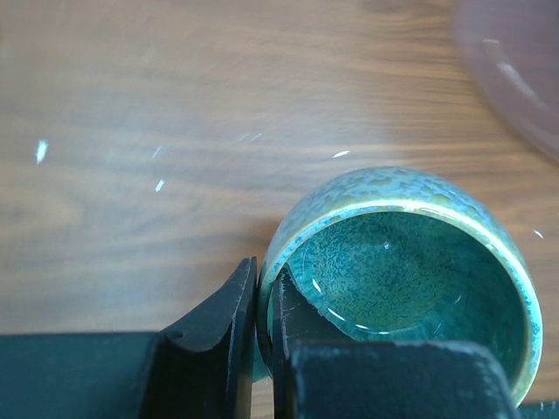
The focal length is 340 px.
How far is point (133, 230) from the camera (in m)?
0.259
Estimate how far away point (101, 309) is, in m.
0.254
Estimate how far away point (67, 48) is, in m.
0.254
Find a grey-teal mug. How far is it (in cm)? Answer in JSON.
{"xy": [389, 249], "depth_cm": 17.2}
